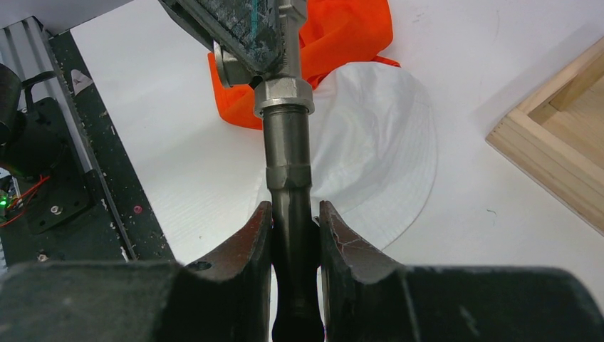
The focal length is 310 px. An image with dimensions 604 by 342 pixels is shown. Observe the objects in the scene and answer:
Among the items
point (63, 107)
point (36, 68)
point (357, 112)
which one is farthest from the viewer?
point (36, 68)

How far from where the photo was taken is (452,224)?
1.053ft

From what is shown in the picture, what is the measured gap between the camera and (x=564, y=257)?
0.299 metres

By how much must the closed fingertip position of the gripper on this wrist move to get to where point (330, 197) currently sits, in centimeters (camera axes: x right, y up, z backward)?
(3.1, -0.7, -15.1)

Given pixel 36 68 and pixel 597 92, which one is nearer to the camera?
pixel 597 92

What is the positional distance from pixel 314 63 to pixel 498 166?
0.238 meters

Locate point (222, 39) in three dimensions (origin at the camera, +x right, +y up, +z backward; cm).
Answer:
(-2.9, 5.0, -11.5)

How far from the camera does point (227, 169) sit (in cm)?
37.0

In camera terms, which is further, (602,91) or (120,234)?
(602,91)

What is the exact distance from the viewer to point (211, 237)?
13.19 inches

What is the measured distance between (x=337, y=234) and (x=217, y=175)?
11.44 inches

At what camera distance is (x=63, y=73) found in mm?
474

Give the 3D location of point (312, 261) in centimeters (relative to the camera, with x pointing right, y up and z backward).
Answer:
(0.5, -3.5, -12.0)

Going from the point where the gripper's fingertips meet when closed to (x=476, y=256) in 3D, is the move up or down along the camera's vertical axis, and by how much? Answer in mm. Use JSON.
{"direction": "down", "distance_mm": 67}

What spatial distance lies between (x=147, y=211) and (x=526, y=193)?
0.424 meters

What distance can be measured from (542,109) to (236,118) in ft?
1.177

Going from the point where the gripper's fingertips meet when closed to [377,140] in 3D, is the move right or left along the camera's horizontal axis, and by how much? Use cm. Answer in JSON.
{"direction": "right", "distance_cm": 7.6}

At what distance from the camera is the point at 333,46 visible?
1.121ft

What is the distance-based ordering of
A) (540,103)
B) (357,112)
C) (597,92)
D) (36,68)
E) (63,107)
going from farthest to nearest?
(36,68), (63,107), (597,92), (540,103), (357,112)

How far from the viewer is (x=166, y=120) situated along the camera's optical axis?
0.409m

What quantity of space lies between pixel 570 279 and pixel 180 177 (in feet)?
1.243

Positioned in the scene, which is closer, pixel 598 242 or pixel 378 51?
pixel 598 242

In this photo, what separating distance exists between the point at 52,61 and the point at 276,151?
54.9 centimetres

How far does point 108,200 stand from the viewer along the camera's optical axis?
0.365 meters

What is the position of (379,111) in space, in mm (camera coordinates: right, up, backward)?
(82, 63, -319)

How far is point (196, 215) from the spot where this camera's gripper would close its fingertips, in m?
0.232

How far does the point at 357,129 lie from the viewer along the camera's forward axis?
288 millimetres
